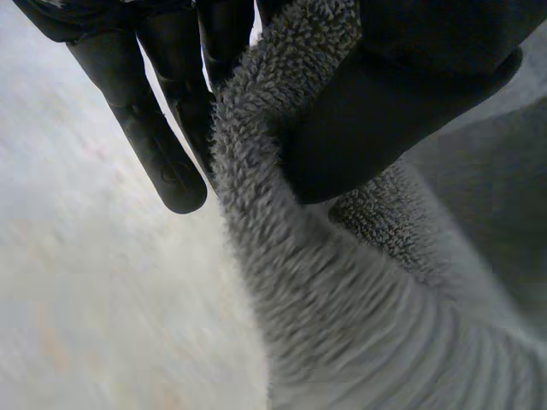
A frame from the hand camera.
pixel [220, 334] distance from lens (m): 0.513
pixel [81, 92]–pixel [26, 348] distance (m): 0.454
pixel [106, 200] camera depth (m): 0.579
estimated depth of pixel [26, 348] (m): 0.479
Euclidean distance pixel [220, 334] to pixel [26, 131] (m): 0.501
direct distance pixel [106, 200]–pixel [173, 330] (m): 0.253
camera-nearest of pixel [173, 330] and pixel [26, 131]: pixel [173, 330]
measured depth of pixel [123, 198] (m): 0.586
